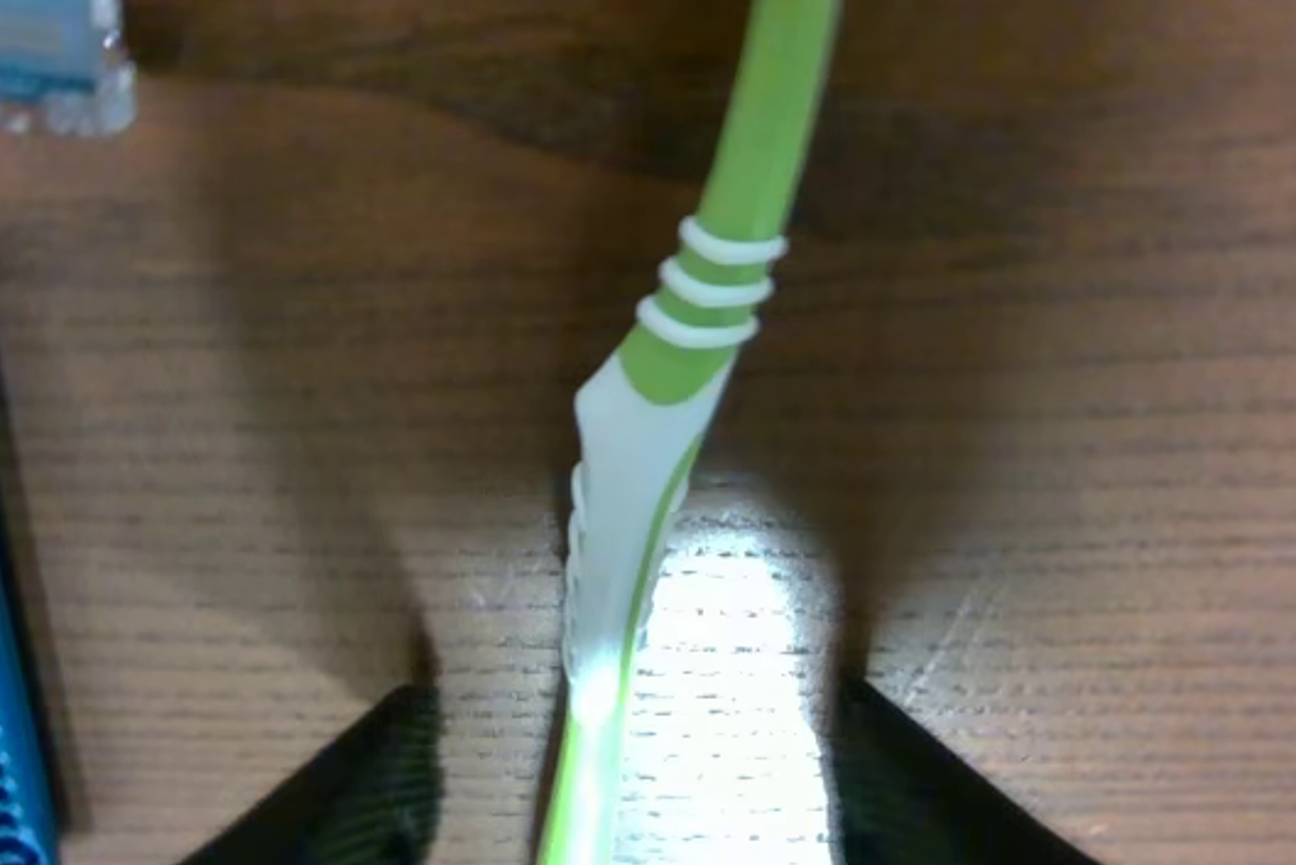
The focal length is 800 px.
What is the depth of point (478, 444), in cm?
7.9
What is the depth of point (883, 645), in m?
0.090
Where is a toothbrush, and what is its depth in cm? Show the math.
Location: (650, 395)
Edges: (577, 410), (700, 444)
Apparent size = sqrt((700 - 577)^2 + (444 - 410)^2) = 128 px
Actual size ≈ 1.1 cm
Distance from the camera = focal length * actual size / apparent size = 800 * 1.1 / 128 = 6.9 cm
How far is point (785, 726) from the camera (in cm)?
9.6
